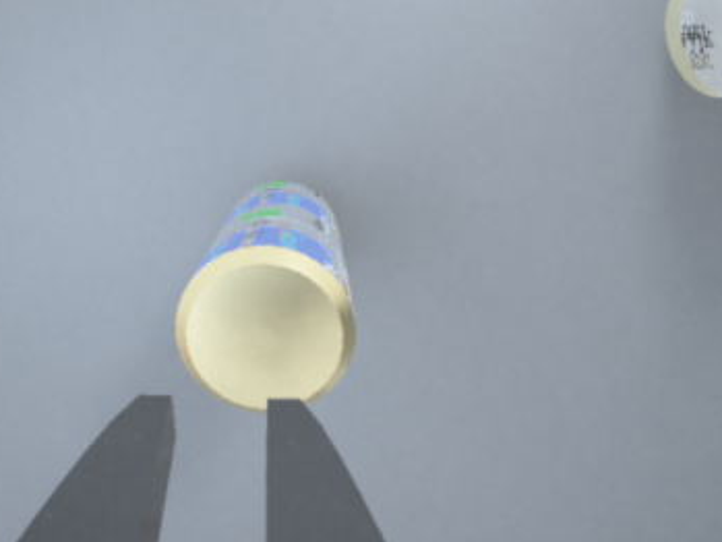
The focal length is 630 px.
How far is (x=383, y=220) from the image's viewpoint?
306mm

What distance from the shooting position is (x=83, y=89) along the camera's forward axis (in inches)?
10.84

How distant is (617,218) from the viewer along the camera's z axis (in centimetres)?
31.6

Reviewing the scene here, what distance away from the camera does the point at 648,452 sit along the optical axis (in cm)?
36.1

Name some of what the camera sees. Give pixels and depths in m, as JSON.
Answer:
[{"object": "can", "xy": [269, 303], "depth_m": 0.173}]

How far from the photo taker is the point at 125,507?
0.100 meters

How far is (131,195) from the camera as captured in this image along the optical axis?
0.292 metres
